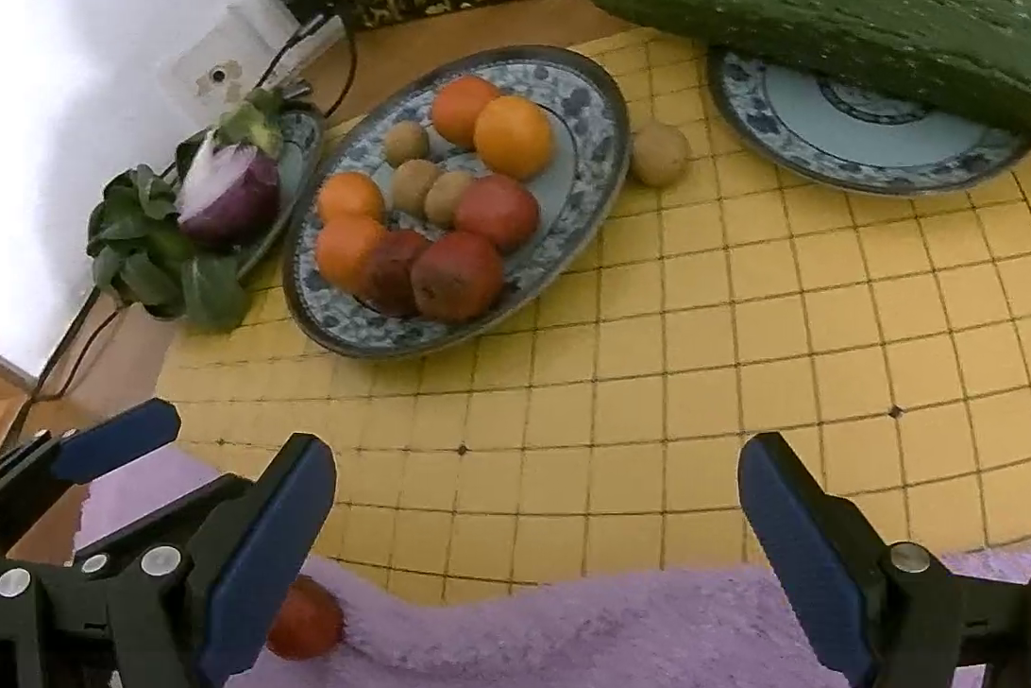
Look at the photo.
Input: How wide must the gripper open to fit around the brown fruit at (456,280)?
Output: 31 mm.
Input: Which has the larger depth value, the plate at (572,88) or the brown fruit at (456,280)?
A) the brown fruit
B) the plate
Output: B)
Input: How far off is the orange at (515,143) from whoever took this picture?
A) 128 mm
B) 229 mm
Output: B)
